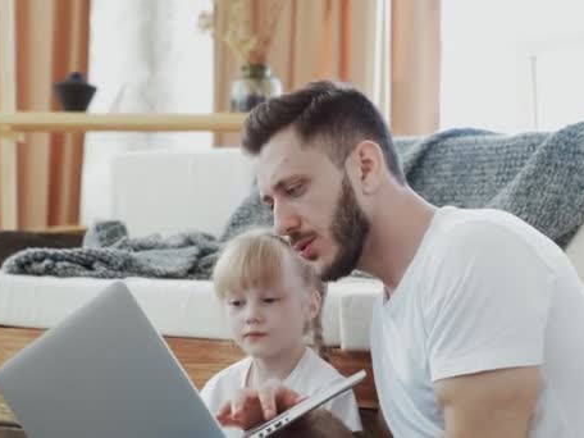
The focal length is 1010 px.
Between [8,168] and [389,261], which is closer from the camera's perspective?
[389,261]

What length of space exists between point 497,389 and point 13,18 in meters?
2.45

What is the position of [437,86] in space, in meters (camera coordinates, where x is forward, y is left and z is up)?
(2.72, -0.39, 0.36)

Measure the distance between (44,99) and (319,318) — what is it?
6.31 ft

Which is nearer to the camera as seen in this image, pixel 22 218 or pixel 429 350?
pixel 429 350

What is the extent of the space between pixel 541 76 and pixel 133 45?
1201mm

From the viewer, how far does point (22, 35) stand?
10.4ft

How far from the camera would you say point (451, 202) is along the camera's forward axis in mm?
1974

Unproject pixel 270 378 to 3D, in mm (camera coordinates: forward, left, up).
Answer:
(1408, 30, -223)

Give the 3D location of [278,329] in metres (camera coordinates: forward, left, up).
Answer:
(1.39, 0.02, -0.15)

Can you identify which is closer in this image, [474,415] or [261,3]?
[474,415]

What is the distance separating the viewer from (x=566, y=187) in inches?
70.8

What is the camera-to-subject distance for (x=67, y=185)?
3143mm

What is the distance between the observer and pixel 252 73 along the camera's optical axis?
2606 mm

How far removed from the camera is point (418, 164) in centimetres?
203

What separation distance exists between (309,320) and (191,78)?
1.71m

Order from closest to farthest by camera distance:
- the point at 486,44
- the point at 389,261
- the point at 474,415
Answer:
the point at 474,415 → the point at 389,261 → the point at 486,44

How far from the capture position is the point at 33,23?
314 cm

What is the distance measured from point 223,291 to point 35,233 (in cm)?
103

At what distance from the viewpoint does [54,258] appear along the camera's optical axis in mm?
1945

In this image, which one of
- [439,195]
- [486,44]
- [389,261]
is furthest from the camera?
[486,44]

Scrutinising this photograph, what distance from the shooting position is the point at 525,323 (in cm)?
95

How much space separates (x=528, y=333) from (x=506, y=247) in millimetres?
85
